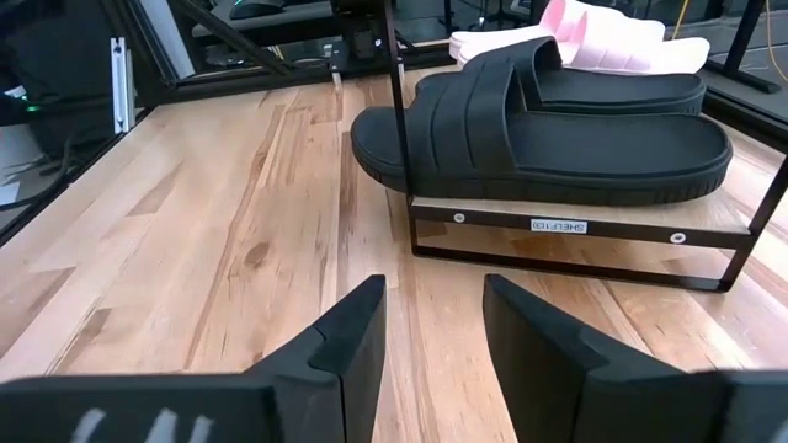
Input: The gripper tips — how far from the black slide @ <562, 90>?
Output: 29.9 centimeters
Input: how far forward along the gripper's axis is the strap @ <458, 133> relative to the finger tips
Output: 16.0 centimeters
Input: what's the side-to-side gap from the fingers to the strap @ <458, 133>
Output: right by 2.6 centimeters
Input: From the wrist camera's point of view, how high or low is the strap @ <458, 133> relative to the gripper's aim?
Output: up by 2.0 centimeters
